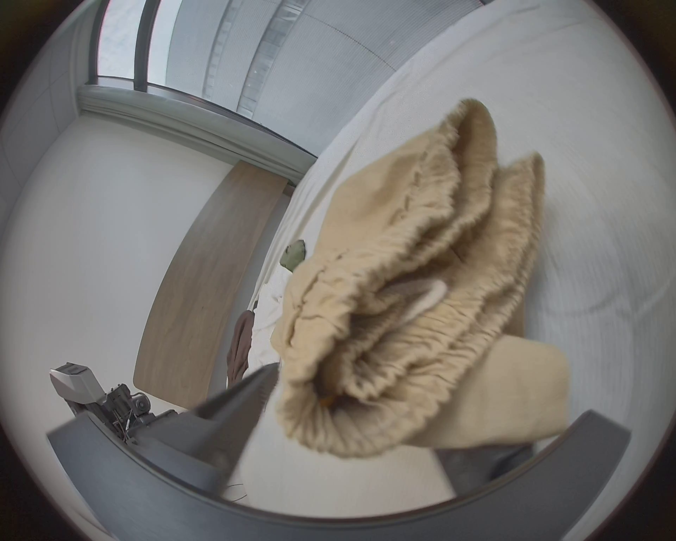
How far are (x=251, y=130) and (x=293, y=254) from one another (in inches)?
41.39

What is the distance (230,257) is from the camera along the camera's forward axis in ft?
2.975

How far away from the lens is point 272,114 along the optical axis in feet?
2.881

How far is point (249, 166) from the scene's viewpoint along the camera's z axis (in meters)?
1.099

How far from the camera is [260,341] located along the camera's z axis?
330 mm

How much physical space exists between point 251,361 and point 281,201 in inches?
42.48

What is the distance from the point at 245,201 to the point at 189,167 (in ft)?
1.760

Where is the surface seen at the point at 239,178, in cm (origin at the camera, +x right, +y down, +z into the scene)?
(-65.1, -62.1, 104.1)

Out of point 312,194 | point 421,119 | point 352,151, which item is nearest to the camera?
point 421,119

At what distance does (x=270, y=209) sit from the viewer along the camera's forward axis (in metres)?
1.099

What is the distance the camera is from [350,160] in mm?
388

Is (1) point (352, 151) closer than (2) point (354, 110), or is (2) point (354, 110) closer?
(1) point (352, 151)

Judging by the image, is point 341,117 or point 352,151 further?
point 341,117

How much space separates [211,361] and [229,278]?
1.407ft

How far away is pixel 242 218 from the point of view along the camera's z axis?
3.259ft

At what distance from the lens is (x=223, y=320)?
81.0 cm

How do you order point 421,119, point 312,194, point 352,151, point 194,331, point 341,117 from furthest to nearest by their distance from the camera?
point 341,117
point 194,331
point 312,194
point 352,151
point 421,119

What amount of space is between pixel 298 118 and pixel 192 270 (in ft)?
3.455

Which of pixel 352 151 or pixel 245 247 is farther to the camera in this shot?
pixel 245 247

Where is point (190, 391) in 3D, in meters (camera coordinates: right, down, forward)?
(-0.701, 0.566, 0.625)

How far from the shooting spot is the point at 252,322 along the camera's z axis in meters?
0.482

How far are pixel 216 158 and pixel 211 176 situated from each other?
16.9cm

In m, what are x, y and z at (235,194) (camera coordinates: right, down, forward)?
(-0.643, -0.485, 1.004)
